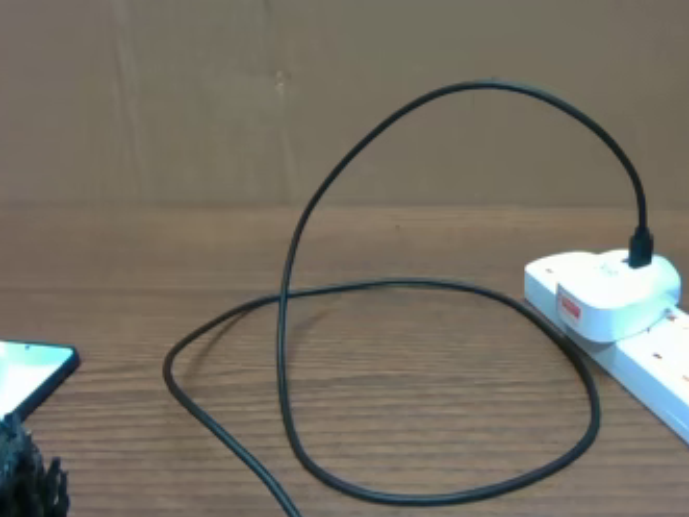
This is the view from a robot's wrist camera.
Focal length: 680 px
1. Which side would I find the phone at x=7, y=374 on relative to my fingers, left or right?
left
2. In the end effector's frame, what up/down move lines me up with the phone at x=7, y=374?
down by 176 mm
